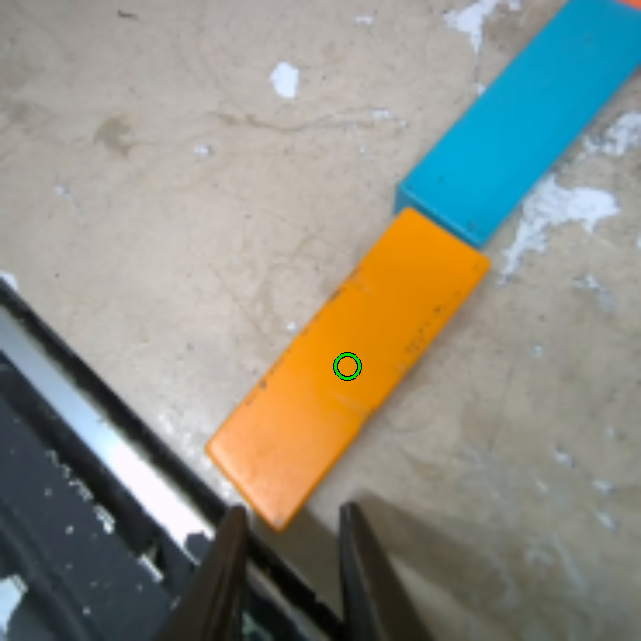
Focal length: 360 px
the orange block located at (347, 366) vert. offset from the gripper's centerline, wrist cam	35 millimetres up
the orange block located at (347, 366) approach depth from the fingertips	18 millimetres
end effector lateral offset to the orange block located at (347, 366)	14 millimetres right
